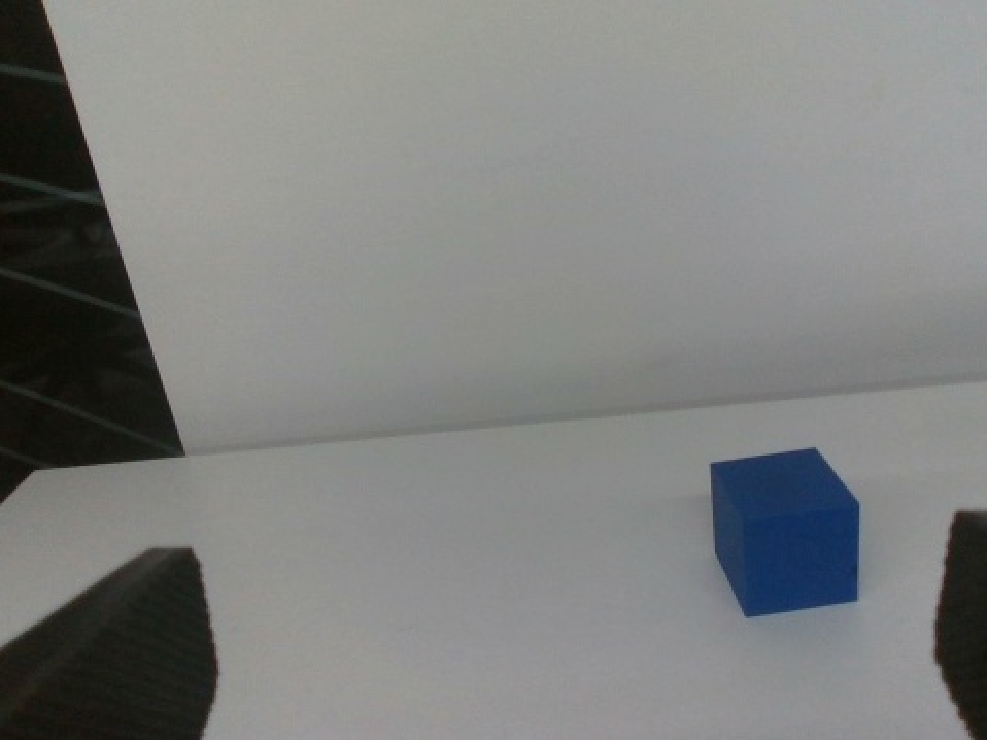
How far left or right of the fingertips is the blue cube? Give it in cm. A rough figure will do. right: 10 cm
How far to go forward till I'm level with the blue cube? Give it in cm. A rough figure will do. 24 cm
